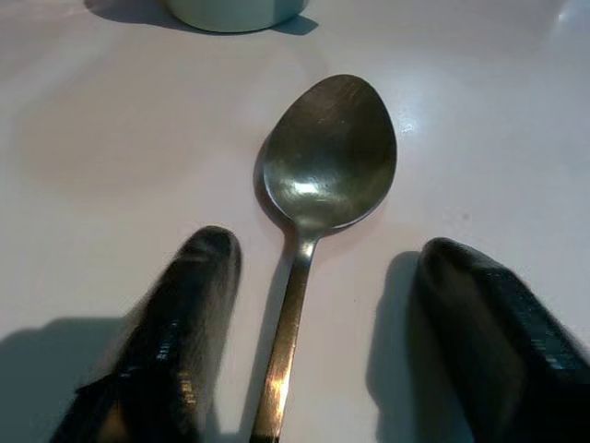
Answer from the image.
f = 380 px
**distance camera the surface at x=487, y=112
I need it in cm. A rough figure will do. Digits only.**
15

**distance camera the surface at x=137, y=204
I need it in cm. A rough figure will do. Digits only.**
13

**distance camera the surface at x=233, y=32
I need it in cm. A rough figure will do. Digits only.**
19

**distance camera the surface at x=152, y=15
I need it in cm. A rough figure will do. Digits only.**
21

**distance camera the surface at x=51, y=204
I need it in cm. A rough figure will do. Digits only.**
13

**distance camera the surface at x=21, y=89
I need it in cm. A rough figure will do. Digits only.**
17

